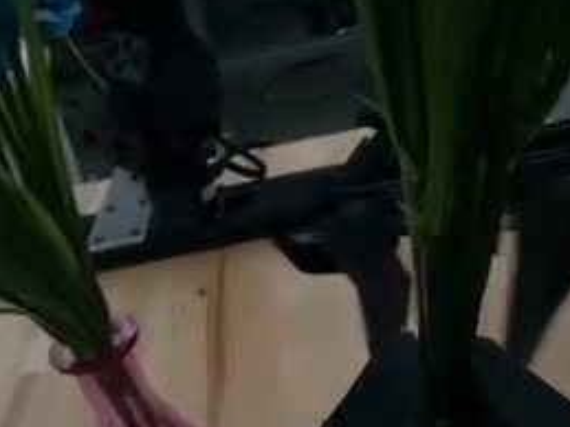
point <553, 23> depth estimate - 0.082 metres
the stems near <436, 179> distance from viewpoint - 0.091 metres
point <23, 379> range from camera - 0.520 metres
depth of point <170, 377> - 0.484 metres
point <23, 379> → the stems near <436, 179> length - 0.488 metres
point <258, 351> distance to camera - 0.485 metres
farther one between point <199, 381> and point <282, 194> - point <282, 194>
